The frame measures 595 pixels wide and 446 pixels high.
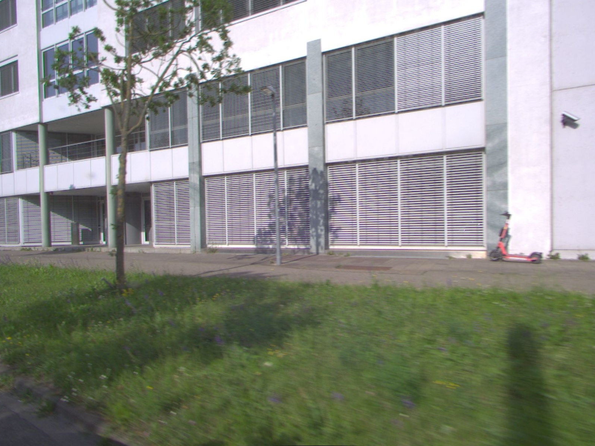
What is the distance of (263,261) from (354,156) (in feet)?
14.2

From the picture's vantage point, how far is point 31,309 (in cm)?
602

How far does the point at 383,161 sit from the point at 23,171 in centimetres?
2039

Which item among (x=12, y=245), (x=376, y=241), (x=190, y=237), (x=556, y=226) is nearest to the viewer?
(x=556, y=226)

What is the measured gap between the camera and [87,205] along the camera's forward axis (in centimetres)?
2249

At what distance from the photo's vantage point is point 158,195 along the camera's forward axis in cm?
1618

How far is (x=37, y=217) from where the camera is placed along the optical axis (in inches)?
858

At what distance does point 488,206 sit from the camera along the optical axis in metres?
9.64

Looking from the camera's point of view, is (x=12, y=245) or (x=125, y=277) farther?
(x=12, y=245)

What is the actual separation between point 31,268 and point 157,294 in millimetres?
5949

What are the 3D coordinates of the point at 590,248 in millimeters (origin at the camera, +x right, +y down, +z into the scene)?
(7200, 607, 8594)

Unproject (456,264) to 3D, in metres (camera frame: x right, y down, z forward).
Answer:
(3.92, 0.99, 8.78)

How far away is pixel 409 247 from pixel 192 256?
7.35 m

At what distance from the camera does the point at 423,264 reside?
889cm

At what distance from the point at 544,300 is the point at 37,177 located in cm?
2363

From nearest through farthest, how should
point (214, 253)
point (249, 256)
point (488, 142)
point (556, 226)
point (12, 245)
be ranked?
1. point (556, 226)
2. point (488, 142)
3. point (249, 256)
4. point (214, 253)
5. point (12, 245)

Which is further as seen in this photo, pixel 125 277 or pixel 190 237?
pixel 190 237

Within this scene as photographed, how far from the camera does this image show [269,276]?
7754 millimetres

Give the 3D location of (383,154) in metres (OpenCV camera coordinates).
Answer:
(2.68, -2.04, 11.19)

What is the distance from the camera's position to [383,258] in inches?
402

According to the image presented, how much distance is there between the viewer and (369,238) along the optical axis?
11.6 m

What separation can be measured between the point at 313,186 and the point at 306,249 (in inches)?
82.1
